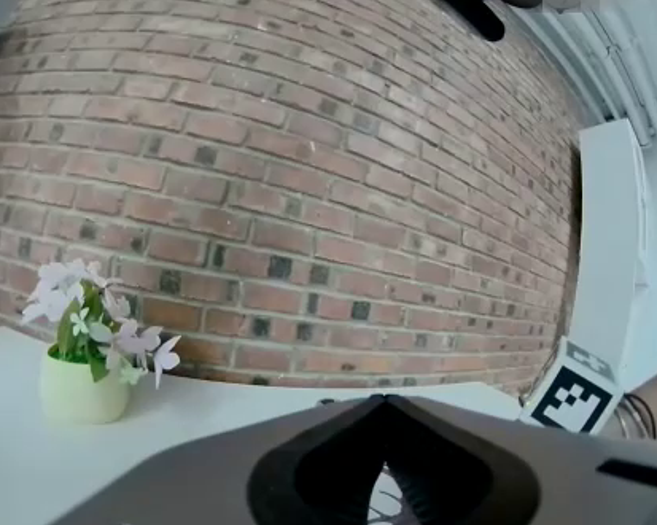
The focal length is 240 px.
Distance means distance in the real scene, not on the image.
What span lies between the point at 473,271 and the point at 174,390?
0.715 meters

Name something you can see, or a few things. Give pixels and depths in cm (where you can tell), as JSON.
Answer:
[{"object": "brick wall", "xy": [266, 137], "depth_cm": 44.3}, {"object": "flower pot", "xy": [85, 377]}]

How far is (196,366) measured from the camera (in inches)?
16.36

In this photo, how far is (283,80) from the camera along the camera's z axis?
445mm

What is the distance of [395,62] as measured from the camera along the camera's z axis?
1.658 ft

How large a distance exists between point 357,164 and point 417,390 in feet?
1.734

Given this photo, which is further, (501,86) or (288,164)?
(501,86)

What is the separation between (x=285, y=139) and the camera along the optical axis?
1.481 feet

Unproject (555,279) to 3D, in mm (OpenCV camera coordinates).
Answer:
(913, 58, 702)

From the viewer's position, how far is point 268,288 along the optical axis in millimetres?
450

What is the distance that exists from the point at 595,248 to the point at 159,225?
1370 mm

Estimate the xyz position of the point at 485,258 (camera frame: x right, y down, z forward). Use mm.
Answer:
(443, -16, 586)

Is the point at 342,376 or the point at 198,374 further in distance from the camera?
the point at 342,376

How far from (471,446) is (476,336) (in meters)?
0.676

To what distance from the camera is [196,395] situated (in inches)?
13.78

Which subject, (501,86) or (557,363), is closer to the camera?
(557,363)

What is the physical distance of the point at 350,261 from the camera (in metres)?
0.488

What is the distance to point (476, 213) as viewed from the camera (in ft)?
1.884
